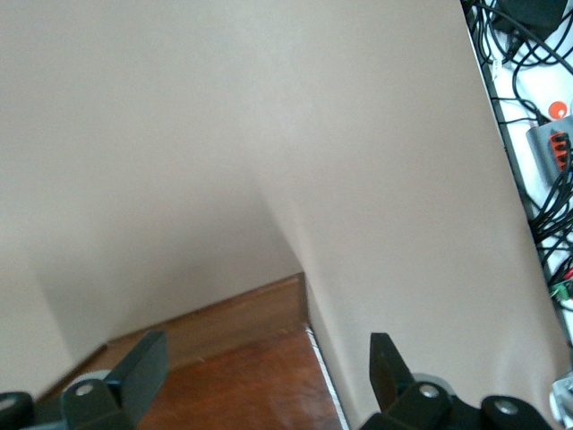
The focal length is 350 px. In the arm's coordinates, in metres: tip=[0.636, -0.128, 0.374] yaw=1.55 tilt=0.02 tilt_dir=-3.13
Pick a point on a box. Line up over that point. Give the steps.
Box: pixel (251, 386)
Where the gripper would land: (283, 242)
Error right in the image ≈ -0.031 m
Error up in the image ≈ -0.115 m
Image right, in the arm's axes = (cos(yaw), sin(yaw)) = (cos(1.55), sin(1.55)) = (0.021, 1.000)
Image up, in the arm's axes = (-sin(yaw), cos(yaw)) = (-1.000, 0.021)
Move = error right · image right + error up · image up = -0.031 · (0.021, 1.000) + (-0.115) · (-1.000, 0.021) = (0.114, -0.033) m
Goal = tip + move = (0.636, -0.128) + (0.114, -0.033) = (0.750, -0.161) m
Distance to move = √(0.114² + (-0.033)²) = 0.119 m
Lined up already (within 0.02 m)? 0.119 ≥ 0.02, so no
